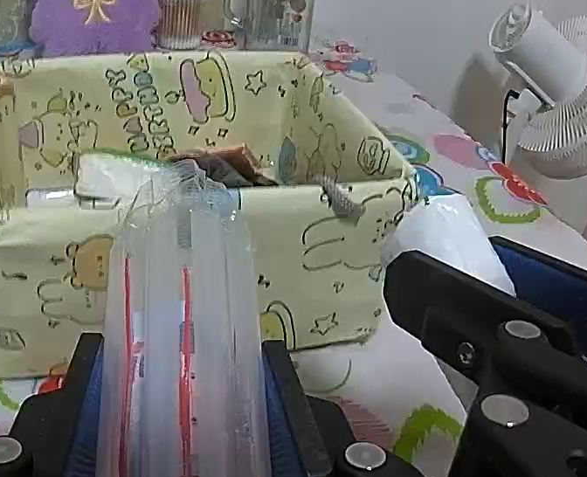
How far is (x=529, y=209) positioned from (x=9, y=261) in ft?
1.269

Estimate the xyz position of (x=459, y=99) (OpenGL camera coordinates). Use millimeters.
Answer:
(311, 245, -926)

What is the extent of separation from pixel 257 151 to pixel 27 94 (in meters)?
0.150

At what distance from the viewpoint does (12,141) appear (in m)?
0.278

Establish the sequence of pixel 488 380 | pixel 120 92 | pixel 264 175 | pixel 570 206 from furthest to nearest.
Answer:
1. pixel 570 206
2. pixel 264 175
3. pixel 120 92
4. pixel 488 380

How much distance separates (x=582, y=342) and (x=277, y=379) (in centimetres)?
7.6

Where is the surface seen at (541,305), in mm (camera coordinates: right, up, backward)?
(64, -17, -127)

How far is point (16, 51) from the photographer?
53.7 cm

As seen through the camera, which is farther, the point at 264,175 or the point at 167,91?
the point at 264,175

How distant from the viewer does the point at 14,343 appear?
19.4cm

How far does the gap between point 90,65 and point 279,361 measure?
23.8 centimetres

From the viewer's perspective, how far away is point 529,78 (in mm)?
745

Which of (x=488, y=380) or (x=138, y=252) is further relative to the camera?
(x=138, y=252)

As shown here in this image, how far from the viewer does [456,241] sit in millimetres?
131

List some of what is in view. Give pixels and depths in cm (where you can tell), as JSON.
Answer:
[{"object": "clear plastic pack", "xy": [183, 388]}, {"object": "fabric bin", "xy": [41, 272], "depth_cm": 17.4}]

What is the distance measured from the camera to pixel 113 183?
0.248 m

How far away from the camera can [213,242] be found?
4.80 inches

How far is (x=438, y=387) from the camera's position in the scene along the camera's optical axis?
26.2 cm
